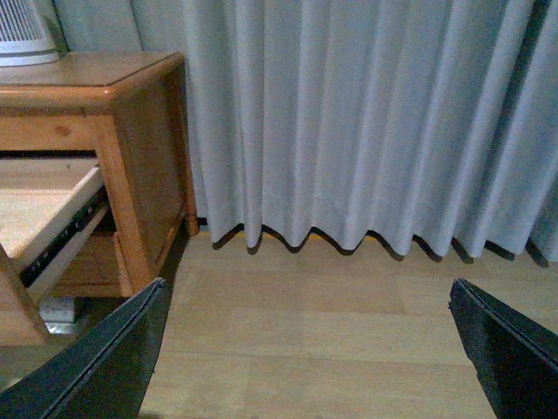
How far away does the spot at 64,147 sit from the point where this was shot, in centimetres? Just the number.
49.3
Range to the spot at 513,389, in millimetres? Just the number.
77
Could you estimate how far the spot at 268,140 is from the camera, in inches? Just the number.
32.5
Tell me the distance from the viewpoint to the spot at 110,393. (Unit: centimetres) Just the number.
7.2
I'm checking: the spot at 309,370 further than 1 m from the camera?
no
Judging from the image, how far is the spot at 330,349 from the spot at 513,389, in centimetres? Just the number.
69.5
